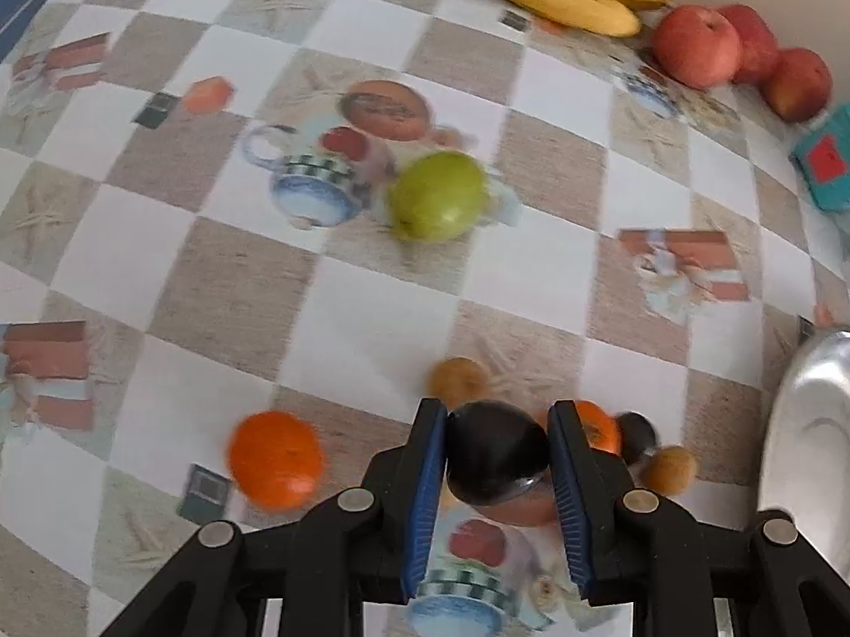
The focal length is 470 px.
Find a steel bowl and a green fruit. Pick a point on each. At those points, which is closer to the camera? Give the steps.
Steel bowl: at (840, 458), depth ≈ 25.9 cm
Green fruit: at (439, 198), depth ≈ 19.3 cm
Depths: 19.3 < 25.9
Answer: green fruit
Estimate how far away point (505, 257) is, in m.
0.229
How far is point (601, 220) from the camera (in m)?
0.255
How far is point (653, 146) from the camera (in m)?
0.290
